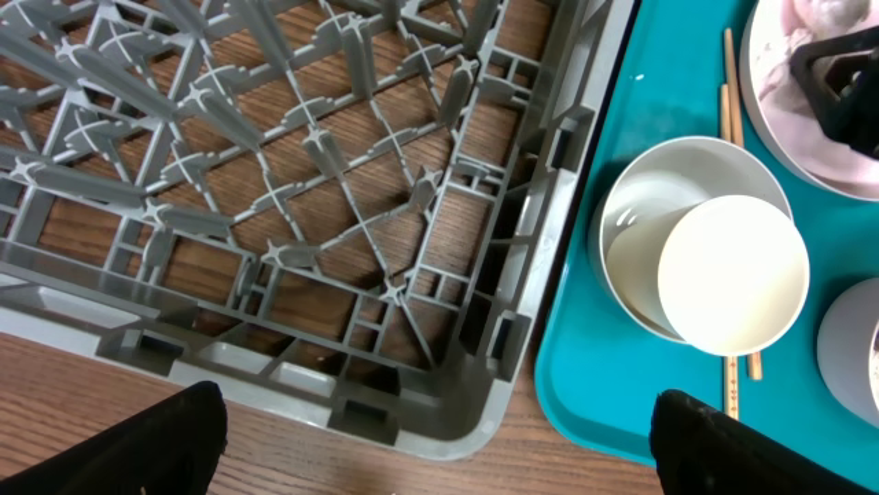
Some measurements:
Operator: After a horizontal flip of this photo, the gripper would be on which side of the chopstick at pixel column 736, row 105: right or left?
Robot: right
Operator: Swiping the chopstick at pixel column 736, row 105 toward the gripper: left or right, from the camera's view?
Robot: left
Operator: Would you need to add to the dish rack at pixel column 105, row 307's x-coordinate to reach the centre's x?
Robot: yes
